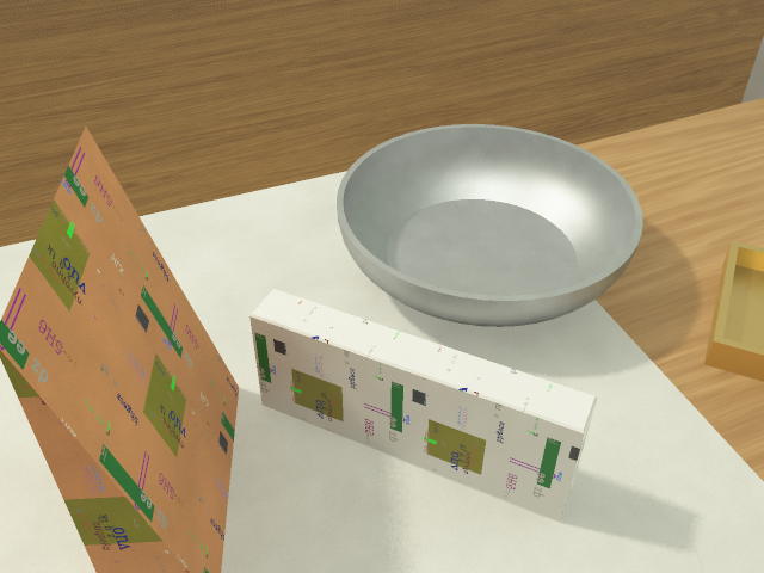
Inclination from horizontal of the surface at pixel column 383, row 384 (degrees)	90
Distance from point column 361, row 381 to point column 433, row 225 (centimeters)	15.0
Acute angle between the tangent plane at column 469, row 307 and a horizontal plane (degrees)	83
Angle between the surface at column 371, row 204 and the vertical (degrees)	41
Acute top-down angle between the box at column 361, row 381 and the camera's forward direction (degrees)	65
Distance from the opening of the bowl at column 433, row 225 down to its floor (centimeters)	3.3
